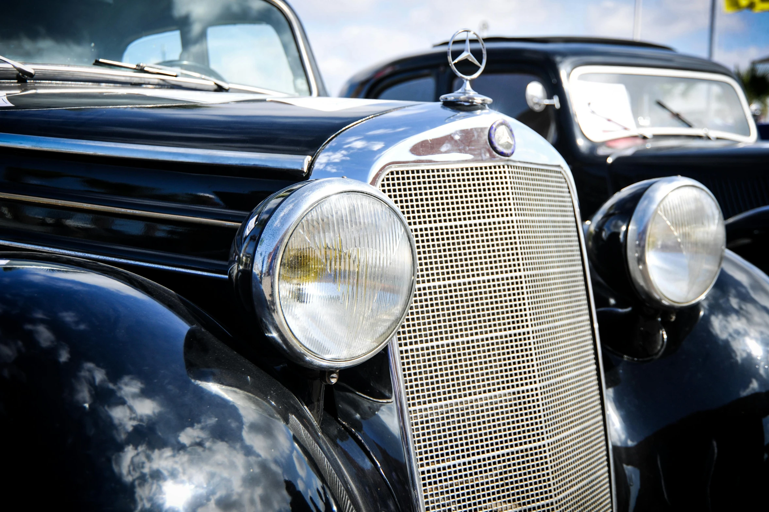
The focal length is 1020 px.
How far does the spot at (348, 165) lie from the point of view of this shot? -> 1.204 meters
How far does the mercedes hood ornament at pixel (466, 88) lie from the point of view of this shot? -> 1.310 meters
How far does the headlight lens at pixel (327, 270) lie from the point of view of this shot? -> 1.113 meters
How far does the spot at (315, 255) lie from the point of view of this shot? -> 1.109 meters
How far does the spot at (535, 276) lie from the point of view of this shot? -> 1.282 meters
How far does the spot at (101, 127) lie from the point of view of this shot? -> 1.308 meters
